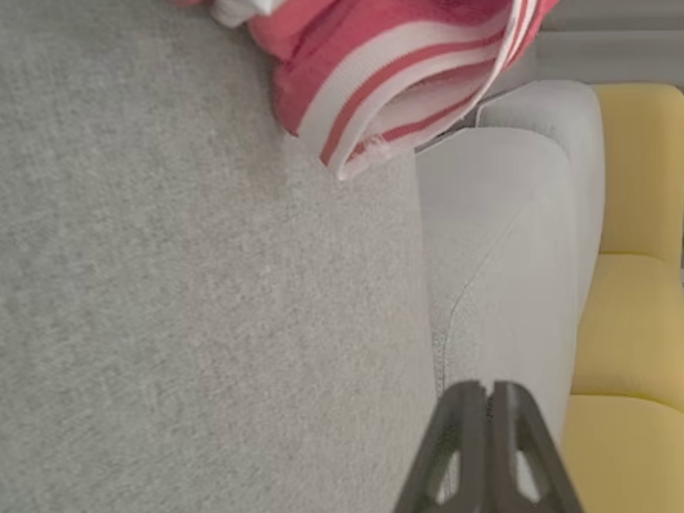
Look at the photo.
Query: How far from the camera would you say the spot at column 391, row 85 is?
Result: approx. 20.1 centimeters
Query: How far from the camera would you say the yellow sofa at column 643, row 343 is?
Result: approx. 191.6 centimeters
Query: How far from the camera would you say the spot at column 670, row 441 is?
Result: approx. 147.3 centimeters
